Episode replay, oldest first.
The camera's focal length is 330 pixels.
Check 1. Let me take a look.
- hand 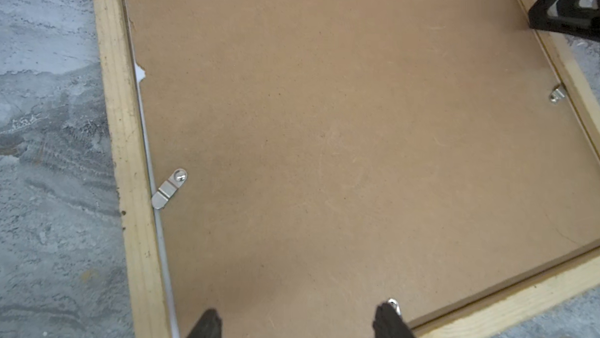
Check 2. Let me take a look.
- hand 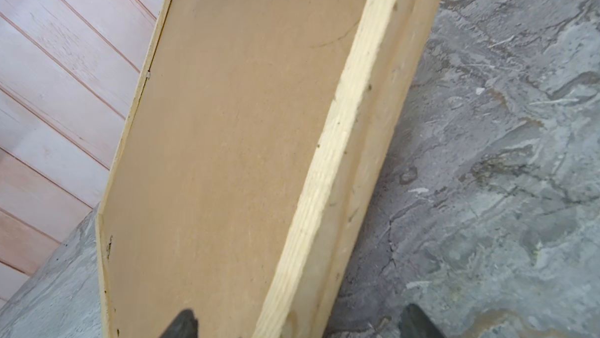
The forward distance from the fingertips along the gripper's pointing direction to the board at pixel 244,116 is 11.3 cm.
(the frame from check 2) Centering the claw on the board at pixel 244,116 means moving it 2.8 cm left and 1.1 cm up.
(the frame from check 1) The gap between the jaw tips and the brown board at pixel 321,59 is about 17.2 cm.
